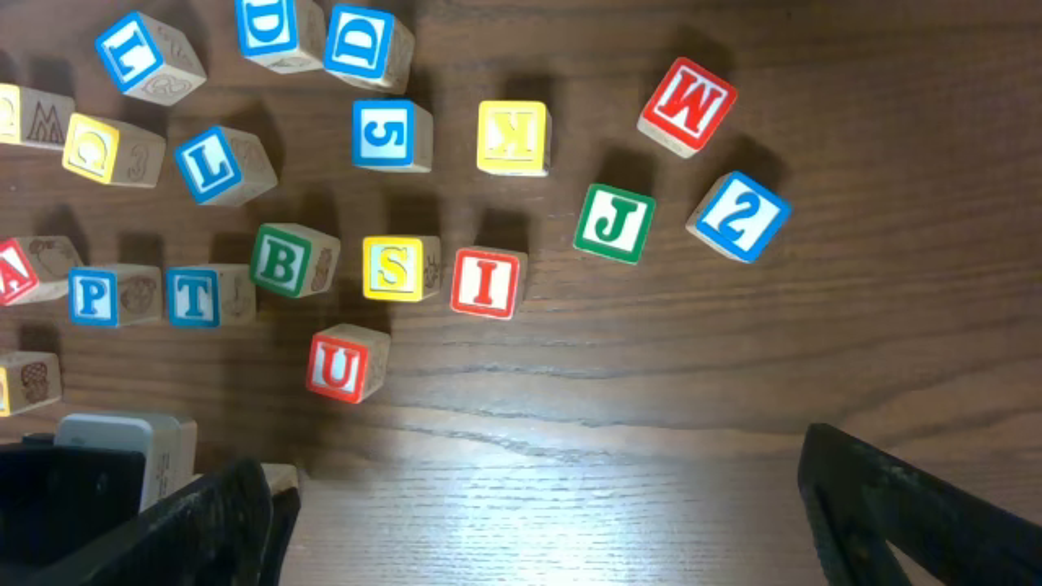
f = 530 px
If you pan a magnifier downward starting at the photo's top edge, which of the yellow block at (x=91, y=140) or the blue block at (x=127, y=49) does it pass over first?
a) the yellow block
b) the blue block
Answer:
b) the blue block
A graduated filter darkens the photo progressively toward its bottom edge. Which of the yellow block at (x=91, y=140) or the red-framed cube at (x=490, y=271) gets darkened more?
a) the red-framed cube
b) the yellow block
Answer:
a) the red-framed cube
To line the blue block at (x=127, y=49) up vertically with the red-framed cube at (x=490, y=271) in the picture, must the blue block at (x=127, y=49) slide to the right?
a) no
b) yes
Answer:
b) yes
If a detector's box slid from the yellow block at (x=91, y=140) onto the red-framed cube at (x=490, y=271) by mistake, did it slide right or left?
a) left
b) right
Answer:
b) right
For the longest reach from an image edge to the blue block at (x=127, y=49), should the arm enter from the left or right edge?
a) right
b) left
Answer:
a) right
